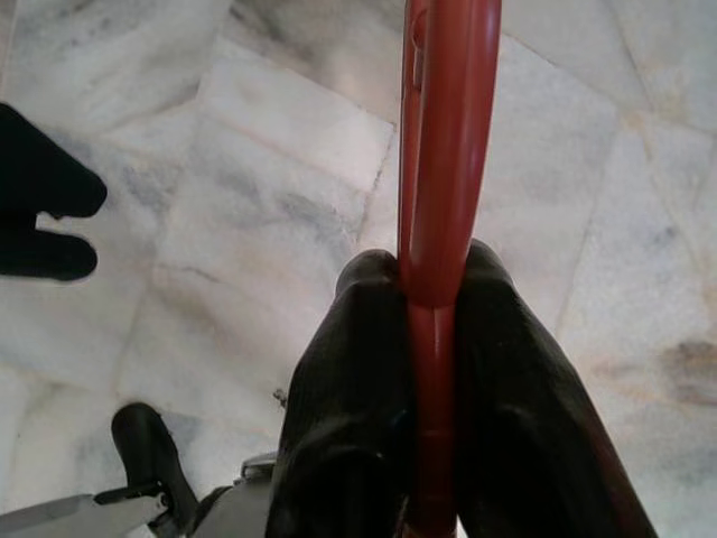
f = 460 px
front-most of the point at 464,221, the point at 368,39: the point at 464,221
3D dist the point at 368,39 to the point at 663,365: 664 mm
camera depth of the point at 247,421: 647 mm
